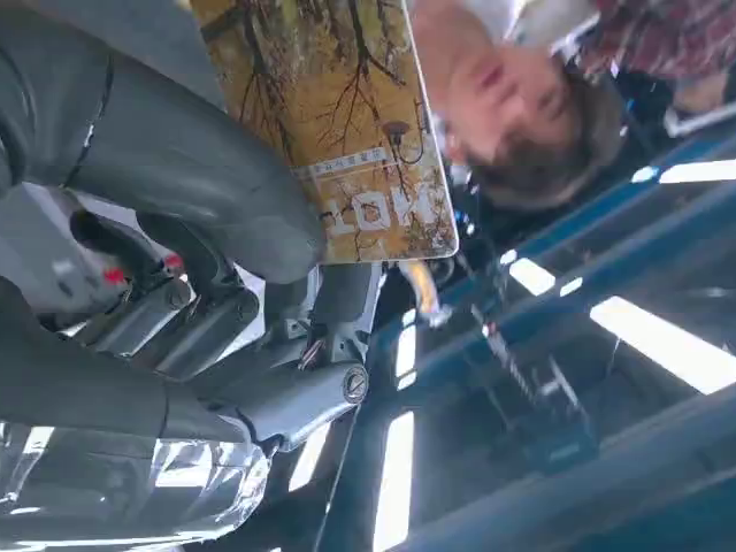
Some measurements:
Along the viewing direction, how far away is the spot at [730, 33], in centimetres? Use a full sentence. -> The distance between the lens and the spot at [730, 33] is 170.4 centimetres.
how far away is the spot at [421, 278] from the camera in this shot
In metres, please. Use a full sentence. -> Looking through the camera, the spot at [421, 278] is about 1.906 metres away.
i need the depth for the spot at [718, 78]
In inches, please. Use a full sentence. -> The distance from the camera to the spot at [718, 78] is 71.6 inches.
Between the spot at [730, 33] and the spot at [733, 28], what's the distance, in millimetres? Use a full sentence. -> The spot at [730, 33] and the spot at [733, 28] sit about 18 millimetres from each other.
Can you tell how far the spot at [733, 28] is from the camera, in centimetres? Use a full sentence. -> The depth of the spot at [733, 28] is 170.2 centimetres.
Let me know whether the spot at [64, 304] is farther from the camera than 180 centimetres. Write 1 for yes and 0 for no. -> 0
